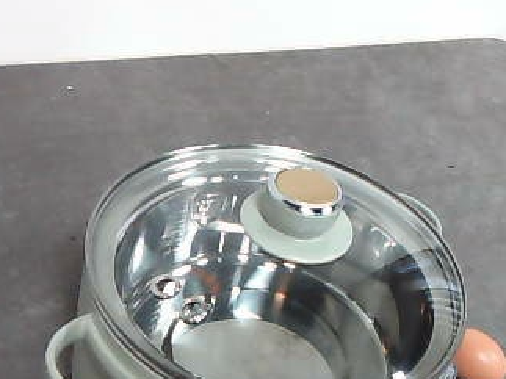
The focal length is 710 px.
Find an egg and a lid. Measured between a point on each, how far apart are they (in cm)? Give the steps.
Egg: pixel (483, 367), depth: about 57.4 cm
Lid: pixel (278, 284), depth: about 54.6 cm
Gap in the image plane: about 17.7 cm
Depth gap = 57.4 - 54.6 = 2.8 cm
Straight-line distance = sqrt(gap in the image plane^2 + depth gap^2) = sqrt(17.7^2 + 2.8^2) = 17.9 cm
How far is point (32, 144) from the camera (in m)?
0.671
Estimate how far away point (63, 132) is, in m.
0.698
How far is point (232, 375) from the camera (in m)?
0.524
